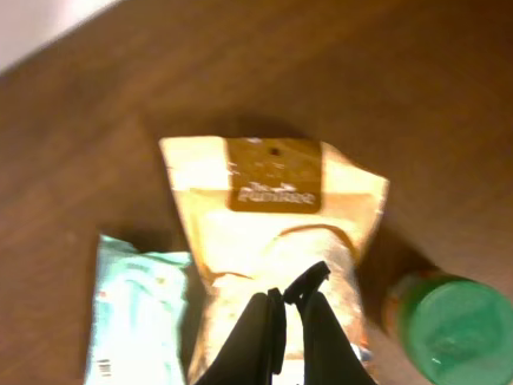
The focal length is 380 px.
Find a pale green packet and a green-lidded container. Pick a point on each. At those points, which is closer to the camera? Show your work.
Pale green packet: at (140, 280), depth ~ 28.1 cm
Green-lidded container: at (453, 321), depth ~ 21.7 cm
Depths: 21.7 < 28.1
Answer: green-lidded container
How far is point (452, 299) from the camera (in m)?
0.219
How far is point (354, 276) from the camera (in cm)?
28.6
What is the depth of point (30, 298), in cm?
32.6
